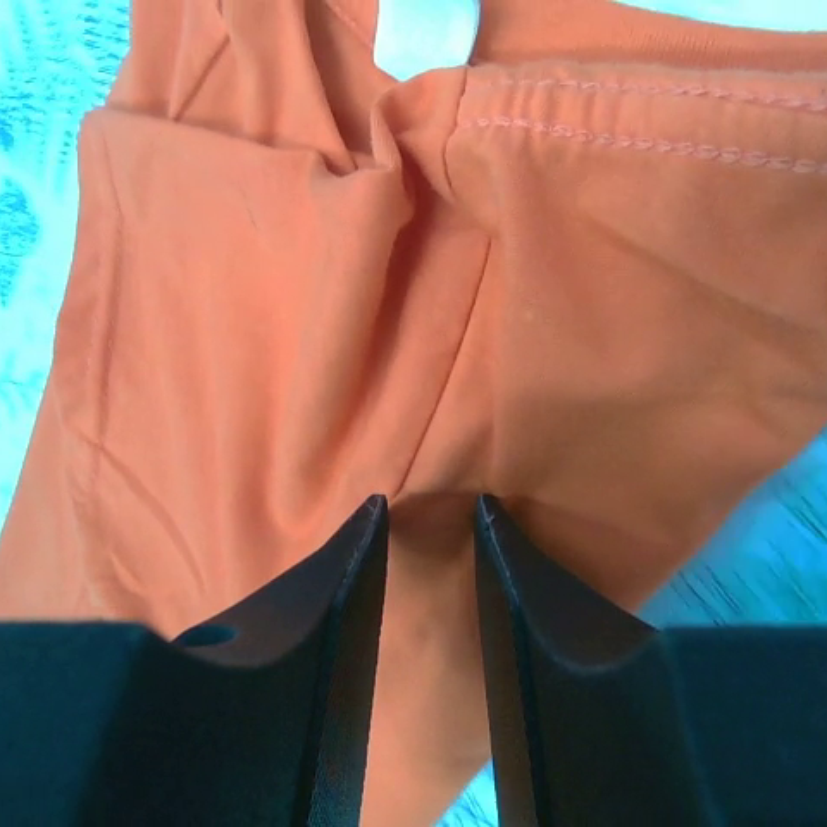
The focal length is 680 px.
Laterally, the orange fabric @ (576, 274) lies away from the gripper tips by 27 mm right.
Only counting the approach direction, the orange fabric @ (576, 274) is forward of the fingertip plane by 18 mm.
